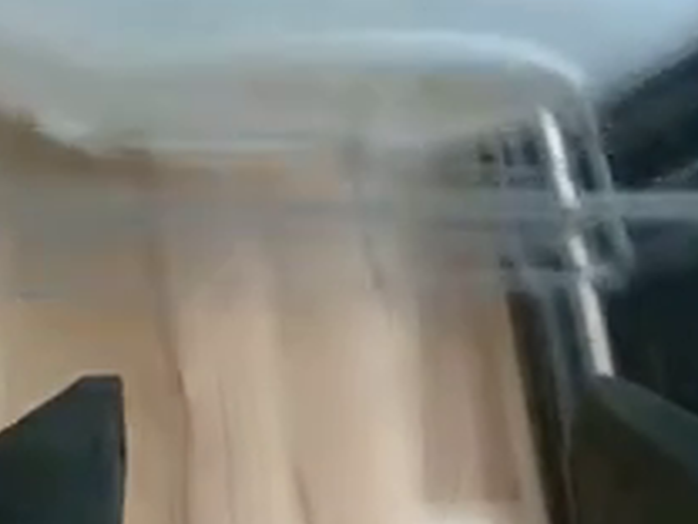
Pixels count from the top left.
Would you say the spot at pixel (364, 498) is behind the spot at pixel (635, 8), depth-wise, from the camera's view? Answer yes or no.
Yes
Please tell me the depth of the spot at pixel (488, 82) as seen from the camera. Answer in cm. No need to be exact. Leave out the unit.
24
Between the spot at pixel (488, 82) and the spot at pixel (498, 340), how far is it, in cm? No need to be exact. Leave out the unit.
18
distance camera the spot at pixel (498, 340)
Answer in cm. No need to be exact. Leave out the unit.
40
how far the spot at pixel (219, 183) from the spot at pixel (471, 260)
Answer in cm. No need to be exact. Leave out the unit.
10
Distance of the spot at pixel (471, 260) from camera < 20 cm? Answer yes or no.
No
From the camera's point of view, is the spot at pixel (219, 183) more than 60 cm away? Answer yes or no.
No
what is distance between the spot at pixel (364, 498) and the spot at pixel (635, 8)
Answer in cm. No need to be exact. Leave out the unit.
19
